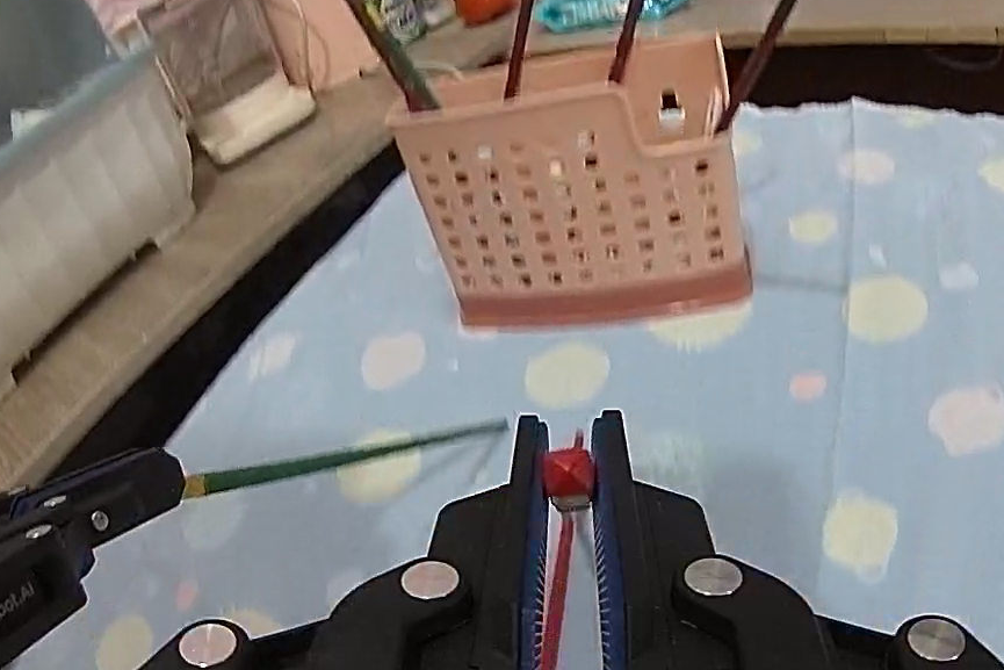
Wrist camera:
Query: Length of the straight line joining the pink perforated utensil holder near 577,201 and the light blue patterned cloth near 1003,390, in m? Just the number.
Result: 0.247
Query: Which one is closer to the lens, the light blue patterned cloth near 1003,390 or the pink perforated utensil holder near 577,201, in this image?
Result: light blue patterned cloth
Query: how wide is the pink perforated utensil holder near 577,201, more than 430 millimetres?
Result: No
